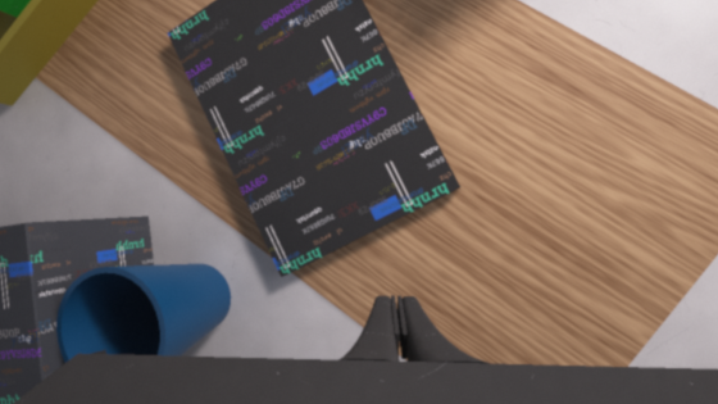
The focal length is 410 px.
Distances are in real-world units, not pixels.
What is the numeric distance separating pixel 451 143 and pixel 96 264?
8.83 inches

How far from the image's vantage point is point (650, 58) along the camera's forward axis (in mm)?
222

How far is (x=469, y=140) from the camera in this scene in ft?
0.802

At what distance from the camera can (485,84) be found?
9.53 inches

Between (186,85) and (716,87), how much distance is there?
31.8cm

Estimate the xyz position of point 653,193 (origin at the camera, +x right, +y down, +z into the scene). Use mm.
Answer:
(160, -5, 222)

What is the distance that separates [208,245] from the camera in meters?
0.286

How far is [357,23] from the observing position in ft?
0.822

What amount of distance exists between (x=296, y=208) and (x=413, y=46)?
0.123 metres

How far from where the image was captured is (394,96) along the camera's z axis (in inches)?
9.66

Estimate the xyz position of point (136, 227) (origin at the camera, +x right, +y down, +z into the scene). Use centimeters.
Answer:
(-15.1, 1.7, 28.4)

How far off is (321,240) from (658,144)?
197mm

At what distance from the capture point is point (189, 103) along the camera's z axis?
28.8 cm

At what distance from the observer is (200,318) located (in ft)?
0.788
